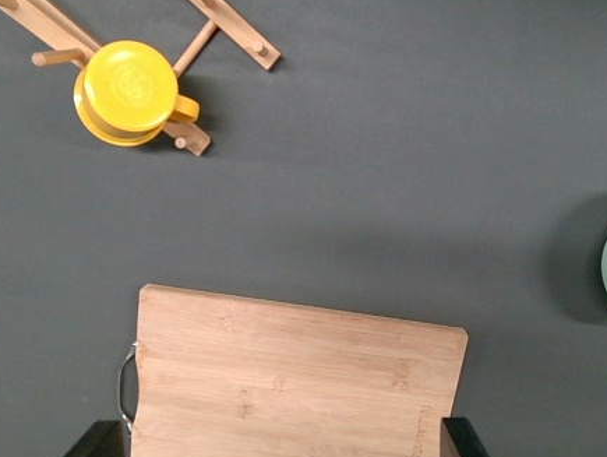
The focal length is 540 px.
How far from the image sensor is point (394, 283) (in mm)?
539

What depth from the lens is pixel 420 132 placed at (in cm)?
50.7

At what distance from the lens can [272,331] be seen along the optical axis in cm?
54.2

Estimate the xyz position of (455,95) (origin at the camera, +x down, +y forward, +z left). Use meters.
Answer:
(-0.122, 0.498, -0.140)

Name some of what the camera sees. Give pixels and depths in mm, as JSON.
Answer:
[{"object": "rectangular wooden cutting board", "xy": [293, 404], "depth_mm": 558}]

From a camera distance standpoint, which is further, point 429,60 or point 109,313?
point 109,313

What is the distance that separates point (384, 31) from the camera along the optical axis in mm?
489

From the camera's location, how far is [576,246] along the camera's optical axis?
0.52 m

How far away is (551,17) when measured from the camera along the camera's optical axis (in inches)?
18.89

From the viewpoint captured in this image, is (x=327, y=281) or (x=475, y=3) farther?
(x=327, y=281)

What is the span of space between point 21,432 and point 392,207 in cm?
47.4

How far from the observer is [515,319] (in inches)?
21.33

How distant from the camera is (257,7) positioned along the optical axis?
48.9 centimetres

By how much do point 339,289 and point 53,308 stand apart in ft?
0.97

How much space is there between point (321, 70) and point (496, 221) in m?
0.22

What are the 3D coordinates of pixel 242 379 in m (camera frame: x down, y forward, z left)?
(0.156, 0.555, 0.063)

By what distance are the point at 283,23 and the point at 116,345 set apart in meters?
0.36
